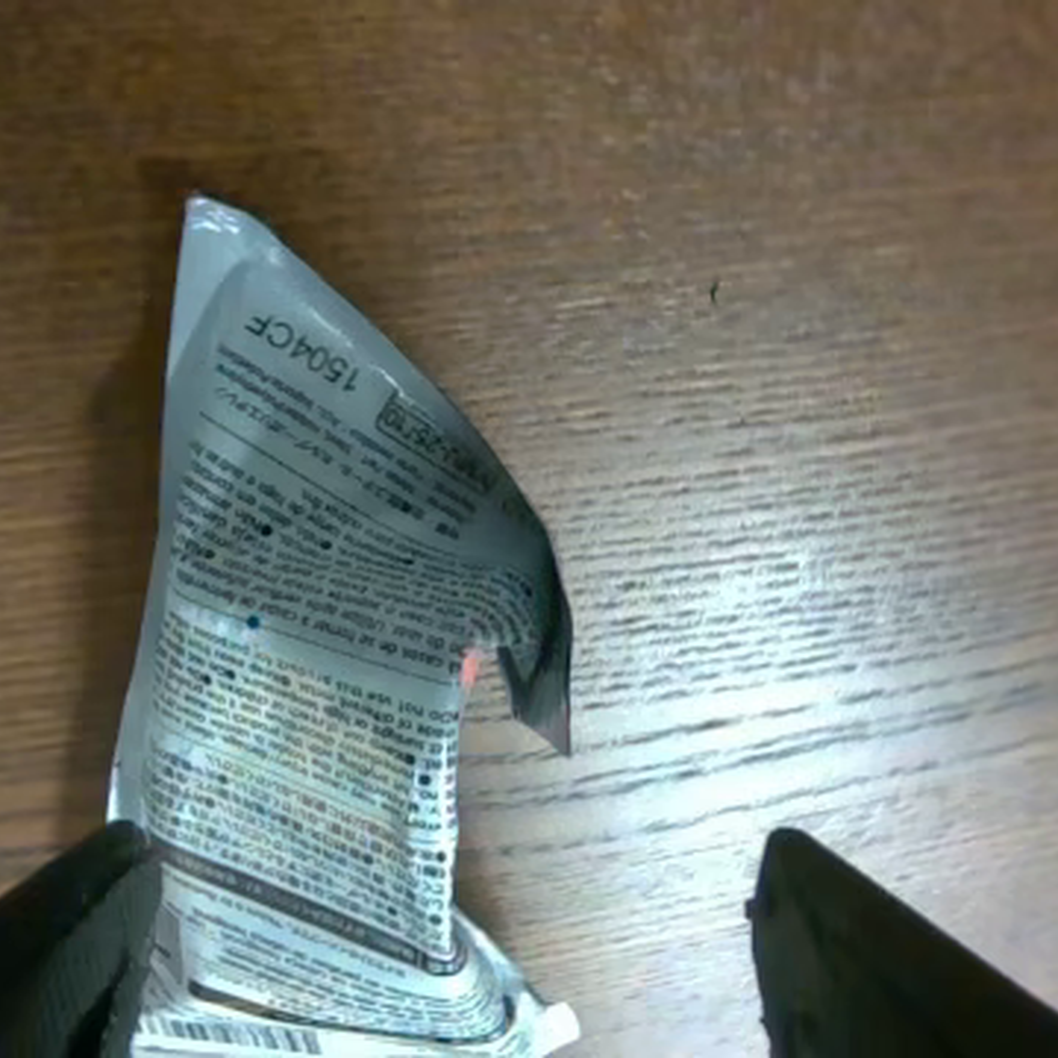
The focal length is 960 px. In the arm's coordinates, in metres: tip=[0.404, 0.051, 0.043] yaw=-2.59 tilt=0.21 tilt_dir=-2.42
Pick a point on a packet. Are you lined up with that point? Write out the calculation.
Packet: pixel (351, 559)
Spot straight below the gripper: (402, 711)
Offset right in the picture ≈ -0.005 m
Offset up in the picture ≈ 0.020 m
Picture right, in the arm's axes = (cos(yaw), sin(yaw)) = (cos(-2.59), sin(-2.59)) = (-0.852, -0.524)
Picture up, in the arm's axes = (-sin(yaw), cos(yaw)) = (0.524, -0.852)
Move = offset right * picture right + offset up * picture up = -0.005 * (-0.852, -0.524) + 0.020 * (0.524, -0.852) = (0.015, -0.014) m
New position = tip + move = (0.404, 0.051) + (0.015, -0.014) = (0.419, 0.037) m
Length of the move = sqrt(0.015^2 + (-0.014)^2) = 0.021 m
Lined up (within 0.02 m)? 0.021 >= 0.02, so no
